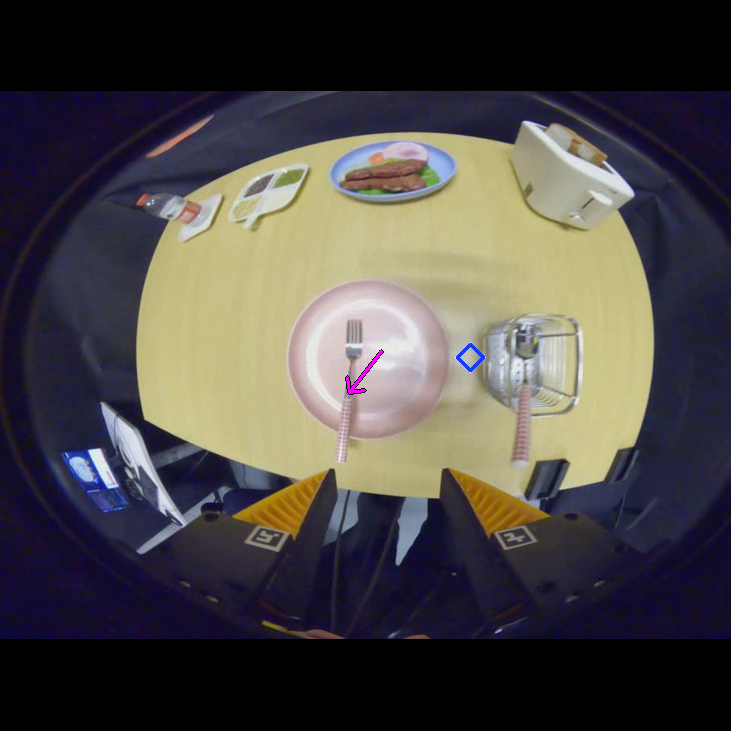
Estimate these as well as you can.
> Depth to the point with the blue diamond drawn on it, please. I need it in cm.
27.2 cm.
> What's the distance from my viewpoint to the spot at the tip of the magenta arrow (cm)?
29.1 cm.
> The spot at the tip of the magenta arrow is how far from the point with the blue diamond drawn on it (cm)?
15.1 cm.
